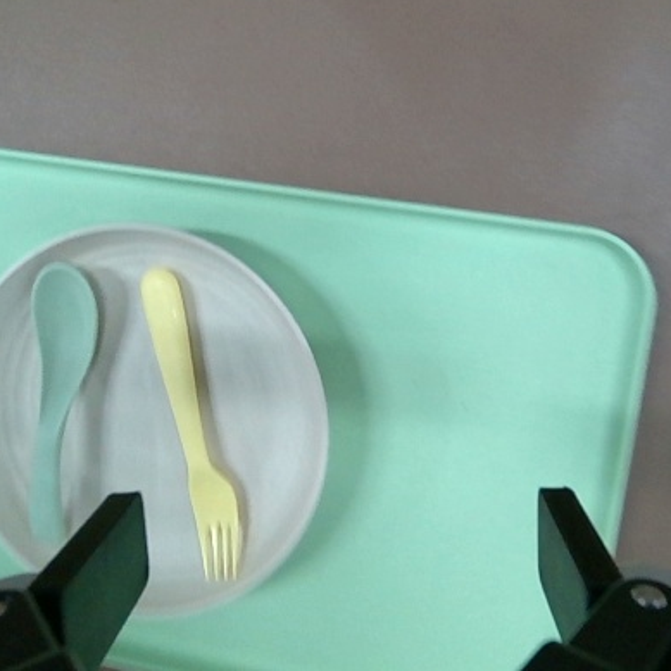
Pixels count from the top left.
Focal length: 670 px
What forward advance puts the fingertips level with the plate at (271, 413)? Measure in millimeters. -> 175 mm
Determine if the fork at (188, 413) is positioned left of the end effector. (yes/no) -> yes
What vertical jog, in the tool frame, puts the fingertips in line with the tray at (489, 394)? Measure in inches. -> down by 1.0 in
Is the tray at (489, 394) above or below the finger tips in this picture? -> above
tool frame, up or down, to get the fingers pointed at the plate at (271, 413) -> down
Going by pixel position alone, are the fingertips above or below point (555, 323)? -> below
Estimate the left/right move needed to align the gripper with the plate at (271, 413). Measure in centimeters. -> left by 4.7 cm
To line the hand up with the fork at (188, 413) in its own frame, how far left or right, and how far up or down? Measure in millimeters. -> left by 90 mm, then down by 40 mm
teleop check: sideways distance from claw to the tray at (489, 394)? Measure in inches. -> right by 2.5 in
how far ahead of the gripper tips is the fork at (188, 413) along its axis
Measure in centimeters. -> 17.8 cm
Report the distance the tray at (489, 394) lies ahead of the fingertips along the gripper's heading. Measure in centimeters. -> 16.4 cm
